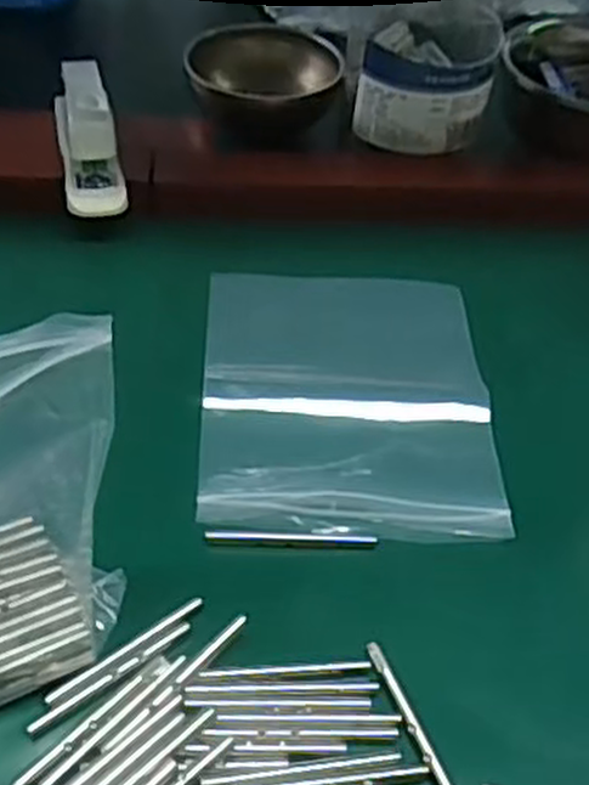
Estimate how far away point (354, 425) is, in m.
0.50
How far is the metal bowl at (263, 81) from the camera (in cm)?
68.1
